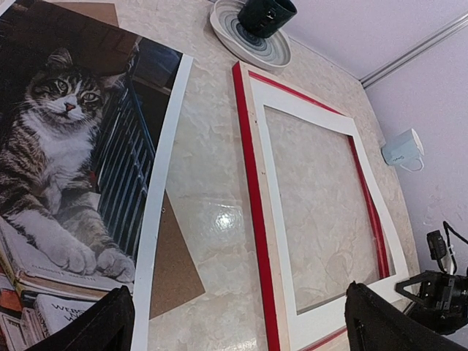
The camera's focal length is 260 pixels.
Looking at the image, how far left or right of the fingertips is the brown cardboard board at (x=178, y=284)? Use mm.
54 mm left
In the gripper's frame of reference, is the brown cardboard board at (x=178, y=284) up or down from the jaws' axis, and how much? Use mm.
103 mm down
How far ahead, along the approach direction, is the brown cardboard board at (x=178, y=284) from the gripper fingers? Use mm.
about 94 mm
